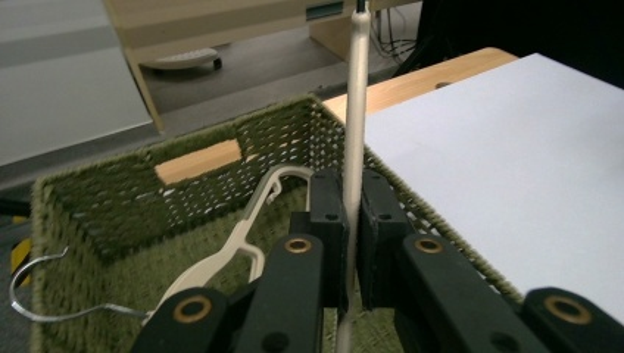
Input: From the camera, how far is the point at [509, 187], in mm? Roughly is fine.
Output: 417 mm
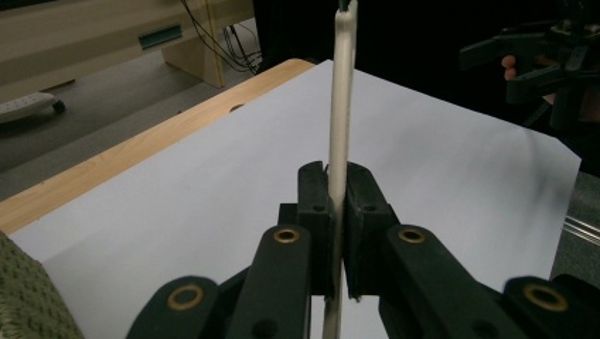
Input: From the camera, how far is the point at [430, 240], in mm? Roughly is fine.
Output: 69 mm
